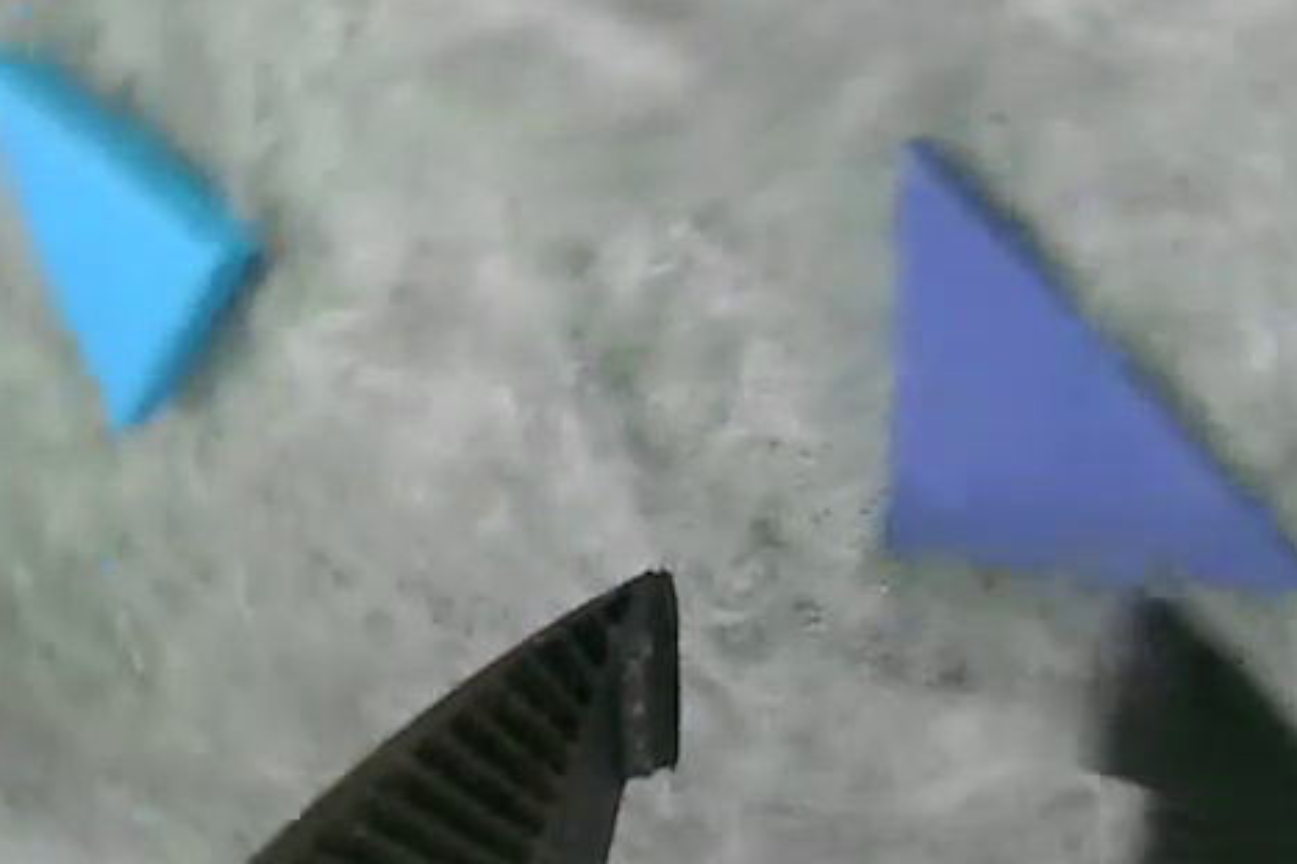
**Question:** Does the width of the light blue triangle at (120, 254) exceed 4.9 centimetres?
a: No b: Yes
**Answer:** a

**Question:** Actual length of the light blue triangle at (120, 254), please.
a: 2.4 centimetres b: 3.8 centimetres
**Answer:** b

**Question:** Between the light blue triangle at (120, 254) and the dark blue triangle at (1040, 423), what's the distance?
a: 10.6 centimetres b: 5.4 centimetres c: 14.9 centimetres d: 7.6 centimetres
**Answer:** a

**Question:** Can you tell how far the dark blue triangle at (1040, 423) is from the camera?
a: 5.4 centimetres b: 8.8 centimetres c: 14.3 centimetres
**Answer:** c

